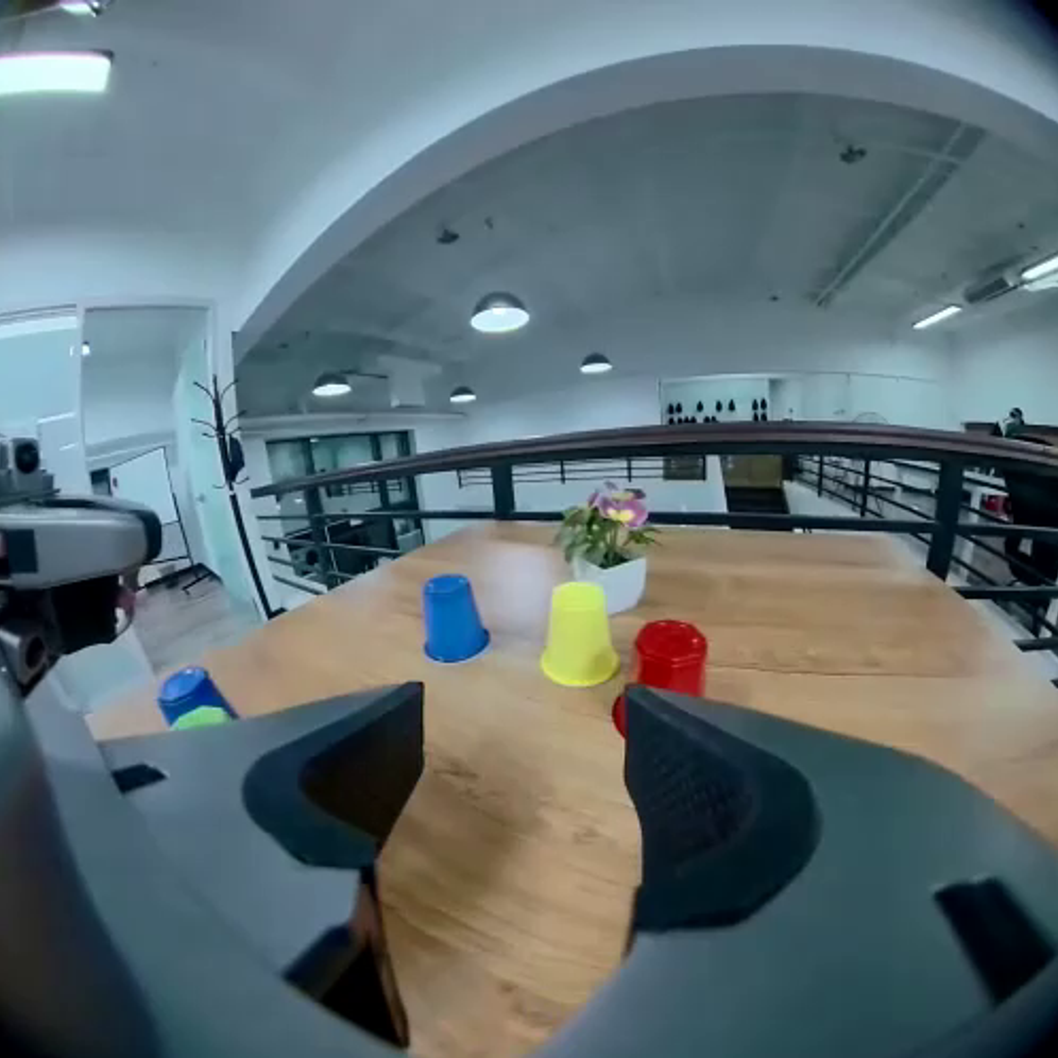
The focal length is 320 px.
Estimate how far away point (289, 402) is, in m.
4.18
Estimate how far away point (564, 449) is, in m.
0.86
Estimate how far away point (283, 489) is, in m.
1.76
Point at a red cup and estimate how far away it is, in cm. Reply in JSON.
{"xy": [672, 646], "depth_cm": 19.1}
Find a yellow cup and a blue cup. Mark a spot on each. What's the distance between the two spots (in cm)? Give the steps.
Yellow cup: at (576, 659), depth ≈ 26.7 cm
Blue cup: at (455, 636), depth ≈ 31.6 cm
Difference across the image ≈ 11.5 cm
Depth difference = 31.6 - 26.7 = 4.9 cm
Straight-line distance = √(difference across the image² + depth difference²) = √(11.5² + 4.9²) = 12.5 cm
